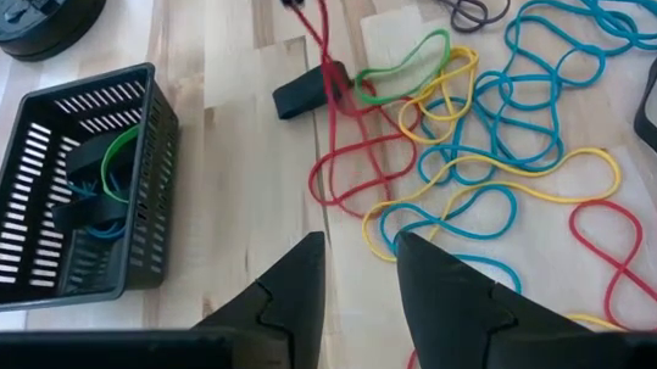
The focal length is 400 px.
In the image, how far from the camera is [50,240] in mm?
277

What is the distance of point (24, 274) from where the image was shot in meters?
0.258

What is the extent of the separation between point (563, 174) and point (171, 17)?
1.112 feet

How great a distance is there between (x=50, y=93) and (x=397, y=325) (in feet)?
0.928

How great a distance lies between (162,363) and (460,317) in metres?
0.050

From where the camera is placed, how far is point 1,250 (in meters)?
0.249

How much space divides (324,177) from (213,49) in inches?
6.19

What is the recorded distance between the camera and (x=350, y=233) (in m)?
0.241

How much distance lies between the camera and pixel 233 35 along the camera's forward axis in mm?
325

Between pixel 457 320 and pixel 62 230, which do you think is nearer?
pixel 457 320

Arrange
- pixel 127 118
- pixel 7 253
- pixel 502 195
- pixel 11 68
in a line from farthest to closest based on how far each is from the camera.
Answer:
pixel 11 68 → pixel 127 118 → pixel 7 253 → pixel 502 195

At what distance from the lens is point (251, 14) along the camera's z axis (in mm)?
329

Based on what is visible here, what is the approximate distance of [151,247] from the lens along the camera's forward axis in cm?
24.5

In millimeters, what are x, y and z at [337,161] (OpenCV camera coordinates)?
(6, -15, 260)

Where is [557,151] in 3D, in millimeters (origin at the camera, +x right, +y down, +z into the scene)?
(131, -19, 225)

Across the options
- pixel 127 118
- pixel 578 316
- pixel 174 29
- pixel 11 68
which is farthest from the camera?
pixel 11 68

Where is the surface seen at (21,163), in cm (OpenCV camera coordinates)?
(-21.4, -1.4, 27.1)

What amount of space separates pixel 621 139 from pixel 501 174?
0.067 metres

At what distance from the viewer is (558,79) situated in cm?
23.9

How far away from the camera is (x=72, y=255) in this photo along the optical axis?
11.14 inches

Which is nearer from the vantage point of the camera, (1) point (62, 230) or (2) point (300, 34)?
(1) point (62, 230)

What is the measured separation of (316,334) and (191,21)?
0.338 meters

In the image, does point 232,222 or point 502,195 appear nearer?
point 502,195
